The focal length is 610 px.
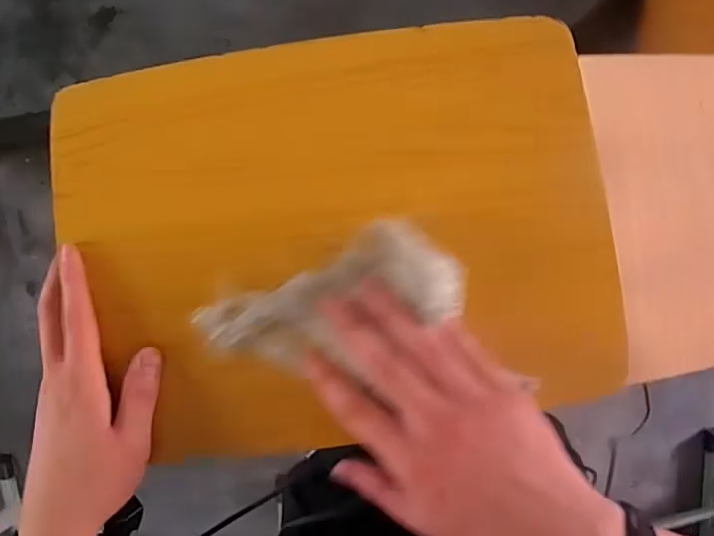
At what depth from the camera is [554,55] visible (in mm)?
339

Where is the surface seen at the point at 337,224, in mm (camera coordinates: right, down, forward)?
(-11, -24, 341)

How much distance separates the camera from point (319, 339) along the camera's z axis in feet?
1.10

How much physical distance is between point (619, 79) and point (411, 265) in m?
0.61

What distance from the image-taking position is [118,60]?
4.087 ft

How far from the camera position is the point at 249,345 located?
0.34 m

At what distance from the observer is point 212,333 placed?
0.34 meters

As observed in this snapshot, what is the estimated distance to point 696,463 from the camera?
1.44 metres

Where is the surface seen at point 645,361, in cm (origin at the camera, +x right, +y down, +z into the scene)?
(39.5, 13.8, 77.4)

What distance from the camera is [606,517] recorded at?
0.28m

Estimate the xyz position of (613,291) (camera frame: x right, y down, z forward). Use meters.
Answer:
(0.153, 0.017, 0.345)

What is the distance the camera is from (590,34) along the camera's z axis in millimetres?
1286

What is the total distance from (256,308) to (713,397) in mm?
1476

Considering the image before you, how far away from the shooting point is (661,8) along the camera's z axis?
3.701 feet
